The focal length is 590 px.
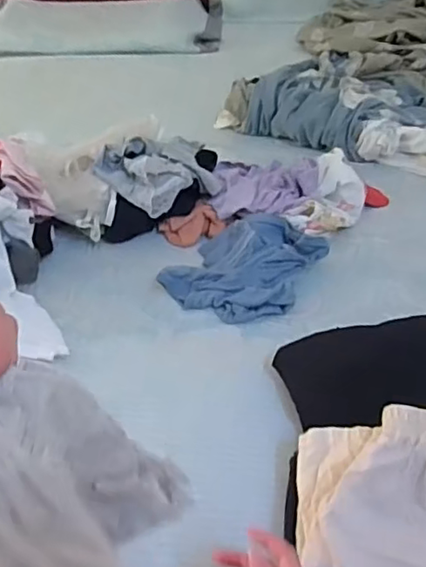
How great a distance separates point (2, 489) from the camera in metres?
0.241

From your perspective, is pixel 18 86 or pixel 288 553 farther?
pixel 18 86

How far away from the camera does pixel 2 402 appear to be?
0.857 feet

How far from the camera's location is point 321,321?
830 millimetres

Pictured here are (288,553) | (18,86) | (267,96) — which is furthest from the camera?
(18,86)

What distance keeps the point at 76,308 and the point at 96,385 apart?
0.539ft

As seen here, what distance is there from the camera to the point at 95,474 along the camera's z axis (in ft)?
0.986

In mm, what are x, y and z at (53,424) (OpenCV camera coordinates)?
(-78, 69, 281)

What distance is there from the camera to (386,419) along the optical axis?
21.25 inches

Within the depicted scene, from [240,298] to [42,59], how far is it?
3.895ft

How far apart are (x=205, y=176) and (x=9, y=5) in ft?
4.356

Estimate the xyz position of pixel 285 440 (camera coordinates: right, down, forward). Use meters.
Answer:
(0.083, 0.181, 0.671)

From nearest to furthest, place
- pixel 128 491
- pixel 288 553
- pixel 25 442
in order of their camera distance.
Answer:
pixel 25 442
pixel 128 491
pixel 288 553

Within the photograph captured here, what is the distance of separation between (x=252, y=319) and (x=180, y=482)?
515 millimetres

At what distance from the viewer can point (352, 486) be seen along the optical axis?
51.1cm

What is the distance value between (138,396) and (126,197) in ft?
1.203

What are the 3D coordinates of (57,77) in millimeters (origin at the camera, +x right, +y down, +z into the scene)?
(-405, -534, 1533)

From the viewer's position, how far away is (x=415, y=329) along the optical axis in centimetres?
72.7

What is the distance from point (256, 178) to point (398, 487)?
0.650m

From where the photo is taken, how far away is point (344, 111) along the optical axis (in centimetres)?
119.7

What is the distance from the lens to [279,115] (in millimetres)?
1267

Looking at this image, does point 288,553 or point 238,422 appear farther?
point 238,422

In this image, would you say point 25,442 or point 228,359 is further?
point 228,359
